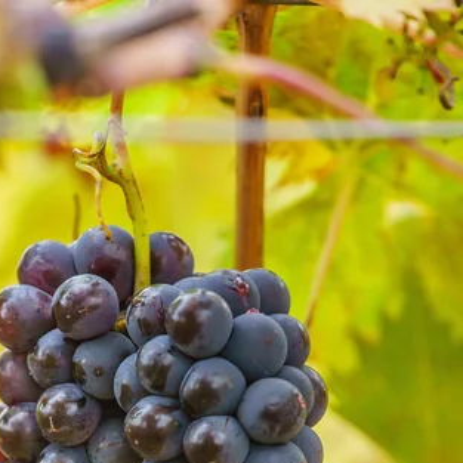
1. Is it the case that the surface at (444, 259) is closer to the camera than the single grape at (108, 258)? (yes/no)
no
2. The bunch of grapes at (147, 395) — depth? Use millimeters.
365
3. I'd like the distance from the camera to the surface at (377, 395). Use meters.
0.513
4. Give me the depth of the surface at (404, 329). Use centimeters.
51.8
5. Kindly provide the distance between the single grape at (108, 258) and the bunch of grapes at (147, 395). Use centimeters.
3.6
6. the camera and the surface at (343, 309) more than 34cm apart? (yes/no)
yes
